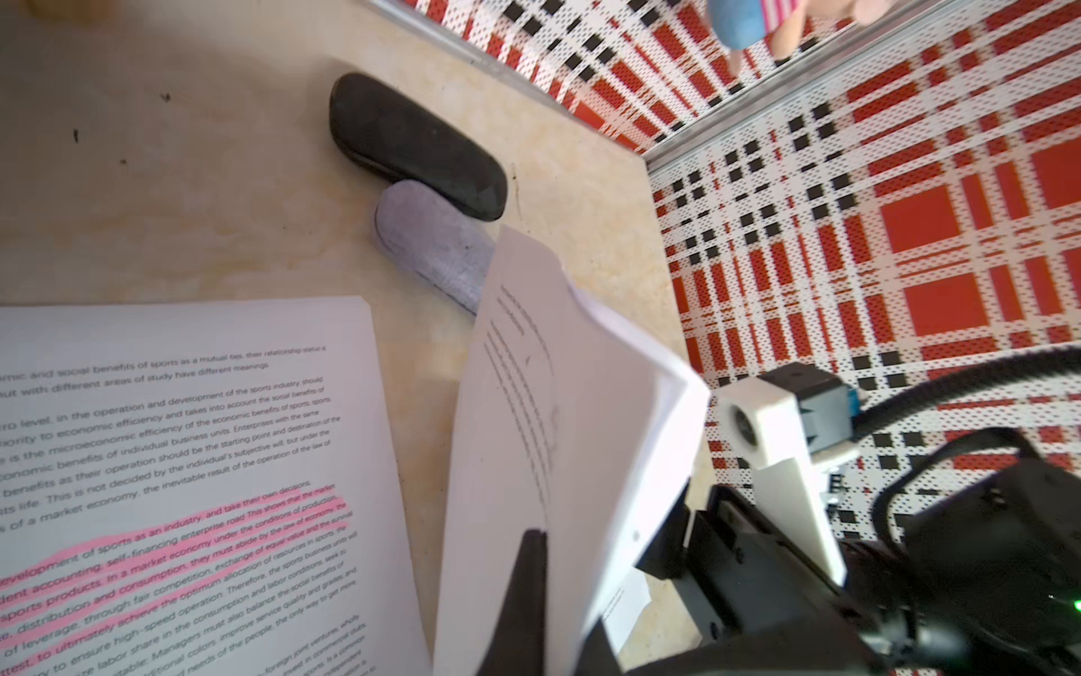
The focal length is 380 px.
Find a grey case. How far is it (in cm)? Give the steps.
Location: (432, 252)
Edges: (416, 273), (457, 209)
Size in the image = sqrt((457 - 416)^2 + (273 - 209)^2) = 76 px
Physical size: about 6.0 cm
Distance = focal length * physical size / size in the image = 380 * 6.0 / 76 = 30.0 cm
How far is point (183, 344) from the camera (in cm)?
20.4
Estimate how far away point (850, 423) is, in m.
0.17
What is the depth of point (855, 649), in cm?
13.5
